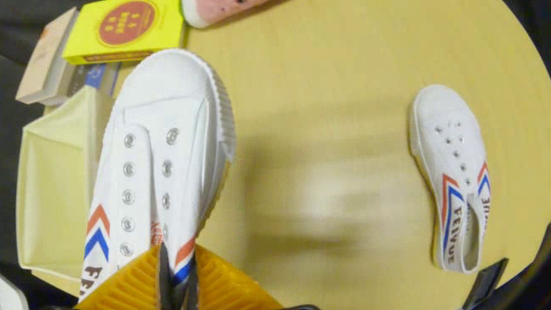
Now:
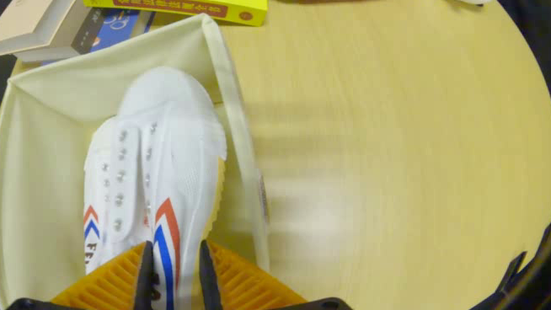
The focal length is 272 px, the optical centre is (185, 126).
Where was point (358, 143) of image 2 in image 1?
[242, 140]
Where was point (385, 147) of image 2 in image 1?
[266, 142]
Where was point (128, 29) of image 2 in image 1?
[102, 77]
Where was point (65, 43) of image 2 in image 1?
[63, 93]
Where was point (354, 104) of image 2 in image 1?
[242, 109]
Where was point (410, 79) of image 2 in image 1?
[302, 75]
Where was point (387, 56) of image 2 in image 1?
[281, 59]
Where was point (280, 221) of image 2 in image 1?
hidden
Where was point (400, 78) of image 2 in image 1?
[291, 77]
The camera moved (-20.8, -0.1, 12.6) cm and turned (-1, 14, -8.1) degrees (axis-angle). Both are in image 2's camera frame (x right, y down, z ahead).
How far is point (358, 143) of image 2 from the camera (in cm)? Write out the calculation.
Match in image 1: (242, 140)
Lens distortion: too large to triangulate
Depth ≈ 25.6 cm
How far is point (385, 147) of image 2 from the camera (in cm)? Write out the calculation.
Match in image 1: (266, 142)
Lens distortion: too large to triangulate
Depth ≈ 24.3 cm
